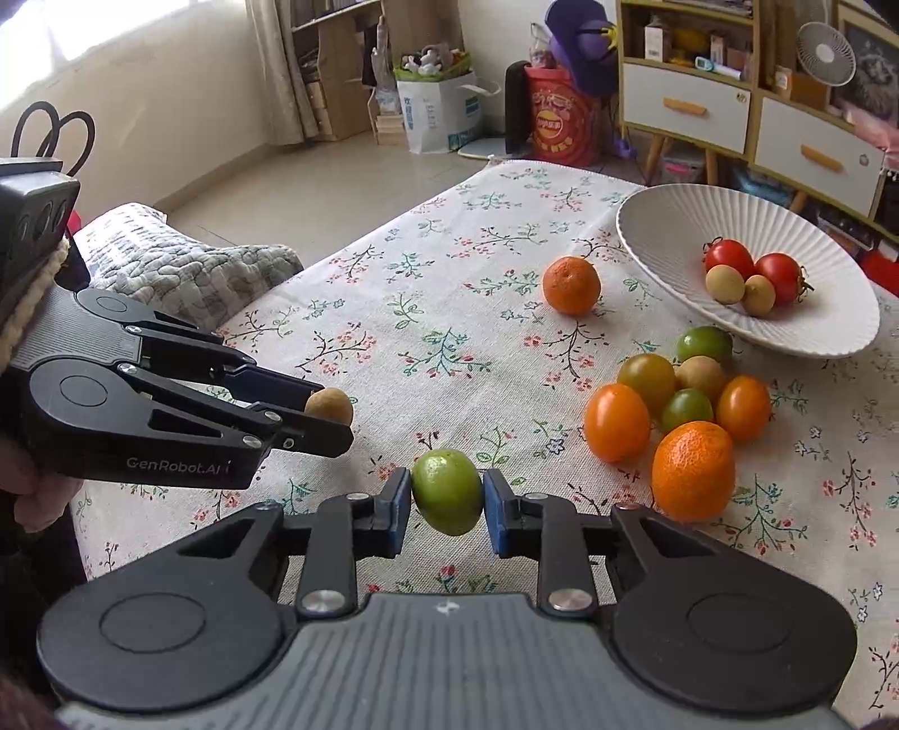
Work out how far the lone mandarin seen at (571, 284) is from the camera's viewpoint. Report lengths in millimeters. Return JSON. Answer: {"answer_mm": 237}
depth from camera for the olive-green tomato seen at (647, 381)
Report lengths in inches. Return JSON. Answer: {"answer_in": 7.3}
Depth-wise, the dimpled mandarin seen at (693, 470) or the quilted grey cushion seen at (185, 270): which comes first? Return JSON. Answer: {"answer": "dimpled mandarin"}
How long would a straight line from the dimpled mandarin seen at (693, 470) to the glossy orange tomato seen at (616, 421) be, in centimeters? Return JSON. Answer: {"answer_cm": 4.3}
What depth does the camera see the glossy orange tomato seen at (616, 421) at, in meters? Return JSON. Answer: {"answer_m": 0.172}
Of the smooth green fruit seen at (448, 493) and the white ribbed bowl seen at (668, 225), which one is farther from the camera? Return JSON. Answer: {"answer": "white ribbed bowl"}
